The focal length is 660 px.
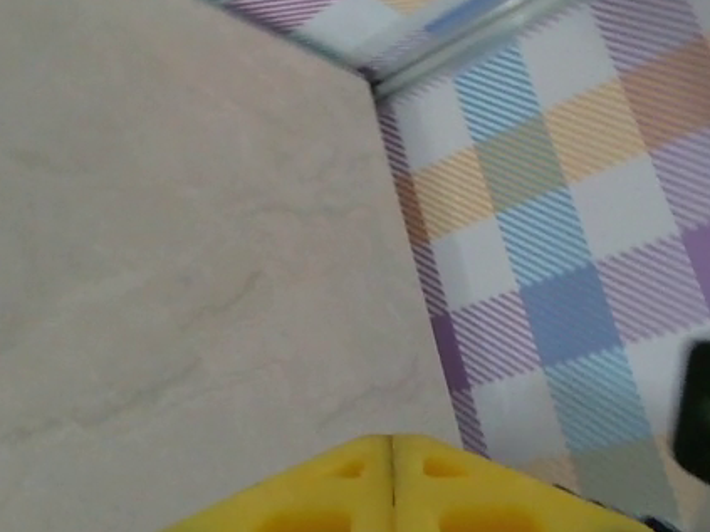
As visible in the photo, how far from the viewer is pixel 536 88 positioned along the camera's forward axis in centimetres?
71.6

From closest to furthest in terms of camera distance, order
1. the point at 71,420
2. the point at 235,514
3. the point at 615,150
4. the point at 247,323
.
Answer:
1. the point at 235,514
2. the point at 71,420
3. the point at 247,323
4. the point at 615,150

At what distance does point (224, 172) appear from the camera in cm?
51.5

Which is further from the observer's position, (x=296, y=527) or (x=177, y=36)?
(x=177, y=36)

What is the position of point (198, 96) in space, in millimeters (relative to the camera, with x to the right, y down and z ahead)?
(-123, -134, 519)

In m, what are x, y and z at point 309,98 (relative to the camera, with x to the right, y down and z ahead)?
(-0.045, -0.167, 0.650)

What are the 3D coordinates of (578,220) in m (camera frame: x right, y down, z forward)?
(0.236, -0.048, 0.684)

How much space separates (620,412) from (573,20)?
416mm

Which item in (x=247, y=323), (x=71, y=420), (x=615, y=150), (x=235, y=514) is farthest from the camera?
(x=615, y=150)

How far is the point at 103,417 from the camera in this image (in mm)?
374

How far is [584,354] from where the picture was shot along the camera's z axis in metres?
0.68

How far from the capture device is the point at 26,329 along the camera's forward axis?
354 millimetres

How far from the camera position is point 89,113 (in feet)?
1.41

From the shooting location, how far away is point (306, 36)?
0.69 meters

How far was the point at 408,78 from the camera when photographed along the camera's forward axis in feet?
2.58

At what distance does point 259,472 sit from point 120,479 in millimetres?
104

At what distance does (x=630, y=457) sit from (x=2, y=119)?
0.60 metres

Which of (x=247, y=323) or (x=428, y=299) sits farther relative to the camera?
(x=428, y=299)

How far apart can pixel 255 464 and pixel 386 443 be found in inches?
15.05

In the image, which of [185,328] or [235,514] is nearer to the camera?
[235,514]

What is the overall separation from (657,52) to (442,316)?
0.37m

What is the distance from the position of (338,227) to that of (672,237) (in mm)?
326

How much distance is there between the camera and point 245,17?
641mm
